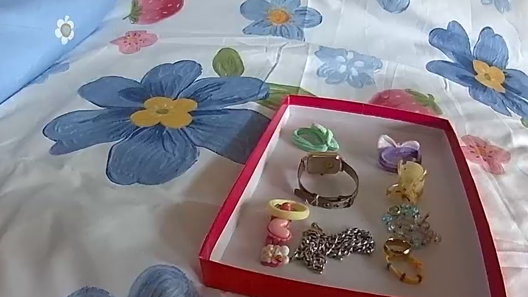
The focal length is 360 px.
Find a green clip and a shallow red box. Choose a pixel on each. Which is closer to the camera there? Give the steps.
Green clip: at (309, 139), depth ≈ 38.1 cm
Shallow red box: at (466, 295), depth ≈ 20.7 cm
Comparison: 20.7 < 38.1
Closer to the camera: shallow red box
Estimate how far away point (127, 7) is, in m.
0.64
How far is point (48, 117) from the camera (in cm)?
42.0
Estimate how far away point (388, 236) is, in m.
0.27
